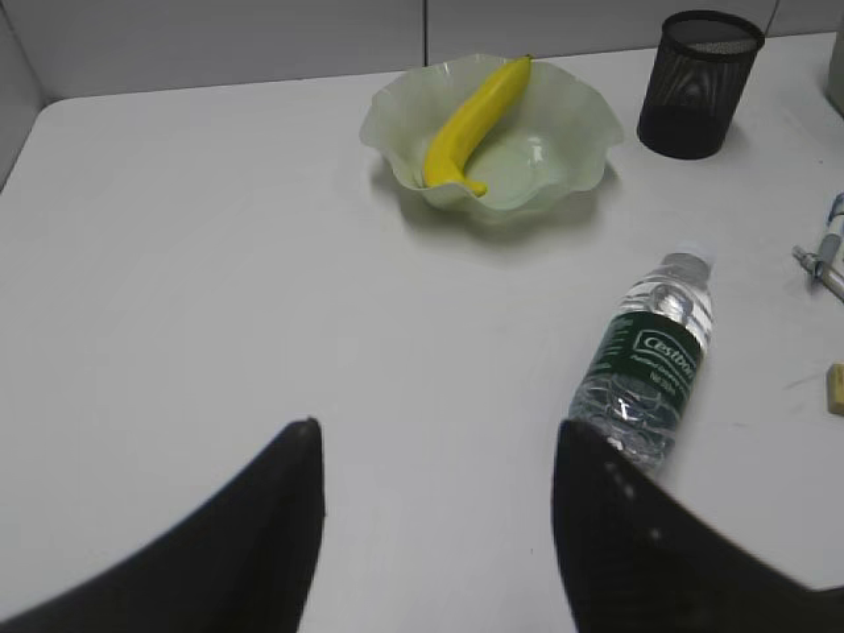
**how much do we shift the wrist sideways to center the fingers on the bottle at pixel (634,392)
Use a full sentence.**
To be in line with the bottle at pixel (634,392), the fingertips should slide 11.3 cm right.

**which way to nudge the arm for the yellow eraser at pixel (836,372), left or right
Use a full sentence.**
To grasp the yellow eraser at pixel (836,372), the jaws have to slide right.

**I need the approach-axis distance from the fingertips to the yellow eraser at pixel (836,372). Use a full sentence.**
The forward offset of the yellow eraser at pixel (836,372) from the gripper's fingertips along the gripper's pointing direction is 27.0 cm.

**How much reach is still needed along the approach axis to get level with the bottle at pixel (634,392)? Use a full sentence.**
The approach depth from the fingertips to the bottle at pixel (634,392) is about 21.3 cm.

